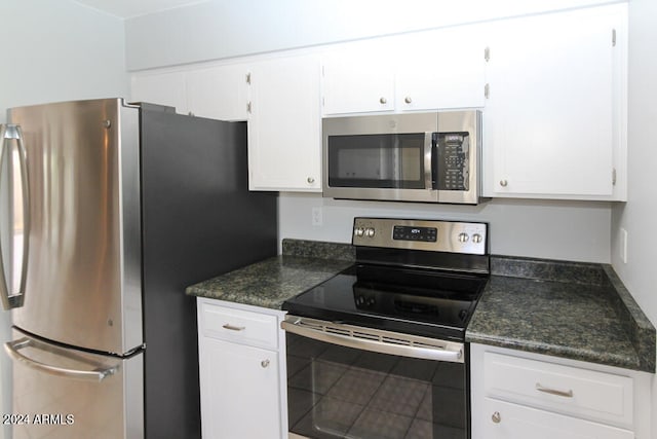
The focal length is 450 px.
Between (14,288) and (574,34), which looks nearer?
(574,34)

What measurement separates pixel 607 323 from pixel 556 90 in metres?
0.85

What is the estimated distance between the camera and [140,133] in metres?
1.76

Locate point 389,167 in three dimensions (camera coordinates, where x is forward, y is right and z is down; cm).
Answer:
(197, 27, -23)

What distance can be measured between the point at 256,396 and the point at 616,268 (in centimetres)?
156

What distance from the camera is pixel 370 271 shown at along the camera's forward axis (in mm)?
2266

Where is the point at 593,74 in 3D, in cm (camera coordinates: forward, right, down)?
(163, 96, -53)

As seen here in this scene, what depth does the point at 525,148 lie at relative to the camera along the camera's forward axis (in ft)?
5.77

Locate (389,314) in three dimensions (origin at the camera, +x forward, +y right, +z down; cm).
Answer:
(165, 22, 35)

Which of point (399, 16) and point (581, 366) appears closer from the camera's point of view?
point (581, 366)

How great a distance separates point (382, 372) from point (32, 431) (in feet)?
5.32

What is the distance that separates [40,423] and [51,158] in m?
1.17

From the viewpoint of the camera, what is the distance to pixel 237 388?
1938 mm

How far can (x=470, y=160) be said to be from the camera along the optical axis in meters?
1.79

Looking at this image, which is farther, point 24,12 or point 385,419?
point 24,12

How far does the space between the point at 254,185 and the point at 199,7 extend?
3.32ft

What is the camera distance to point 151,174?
1.81m

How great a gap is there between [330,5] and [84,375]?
190 cm

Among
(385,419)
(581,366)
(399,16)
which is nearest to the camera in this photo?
(581,366)

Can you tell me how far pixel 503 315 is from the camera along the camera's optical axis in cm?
161

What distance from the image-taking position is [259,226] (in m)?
2.49

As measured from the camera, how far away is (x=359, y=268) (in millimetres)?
2320

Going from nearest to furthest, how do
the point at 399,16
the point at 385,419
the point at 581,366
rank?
the point at 581,366 → the point at 385,419 → the point at 399,16
